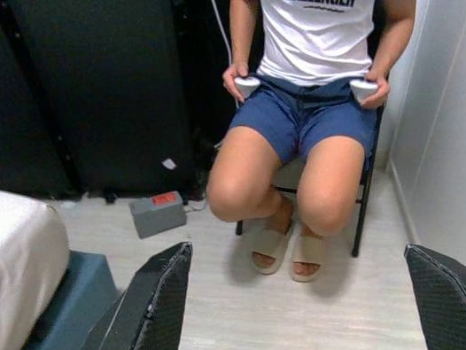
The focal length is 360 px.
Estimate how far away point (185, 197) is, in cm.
138.2
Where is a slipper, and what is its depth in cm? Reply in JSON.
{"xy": [308, 248], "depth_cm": 113.0}
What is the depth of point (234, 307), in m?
1.05
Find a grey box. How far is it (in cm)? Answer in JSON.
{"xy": [159, 213], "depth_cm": 122.5}
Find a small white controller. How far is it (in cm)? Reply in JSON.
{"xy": [361, 88], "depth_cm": 85.8}
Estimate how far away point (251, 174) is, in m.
0.85
